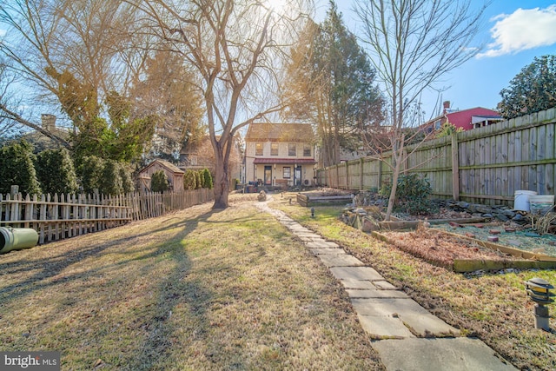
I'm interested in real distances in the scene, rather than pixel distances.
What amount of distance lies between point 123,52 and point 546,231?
37.4 ft

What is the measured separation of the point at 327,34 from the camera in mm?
21938

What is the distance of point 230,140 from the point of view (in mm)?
12836

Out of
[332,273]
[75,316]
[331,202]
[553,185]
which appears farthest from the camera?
[331,202]

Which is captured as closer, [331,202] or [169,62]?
[169,62]

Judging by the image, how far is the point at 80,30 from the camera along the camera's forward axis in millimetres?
6734

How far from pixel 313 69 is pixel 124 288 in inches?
711

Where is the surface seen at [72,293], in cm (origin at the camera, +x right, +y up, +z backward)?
(-243, -127, -311)

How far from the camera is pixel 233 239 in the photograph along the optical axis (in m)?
5.64

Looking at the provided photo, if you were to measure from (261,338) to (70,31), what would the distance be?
8.76 metres

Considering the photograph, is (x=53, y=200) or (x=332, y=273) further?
(x=53, y=200)

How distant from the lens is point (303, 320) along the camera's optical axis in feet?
7.64

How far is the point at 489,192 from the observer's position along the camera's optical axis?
6270 millimetres

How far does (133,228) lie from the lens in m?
8.09

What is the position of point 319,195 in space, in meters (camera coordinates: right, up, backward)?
(2.00, -0.46, -12.76)

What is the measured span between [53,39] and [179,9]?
3.99 meters

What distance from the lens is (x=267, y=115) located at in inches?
498

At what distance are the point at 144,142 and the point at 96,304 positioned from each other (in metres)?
12.6

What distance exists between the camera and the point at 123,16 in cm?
752

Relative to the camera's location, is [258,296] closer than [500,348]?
No

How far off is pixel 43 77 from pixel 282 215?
12.1 meters

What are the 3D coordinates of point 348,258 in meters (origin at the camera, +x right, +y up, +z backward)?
(1.13, -1.16, -4.18)

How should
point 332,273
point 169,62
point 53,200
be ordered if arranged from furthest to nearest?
point 169,62 → point 53,200 → point 332,273
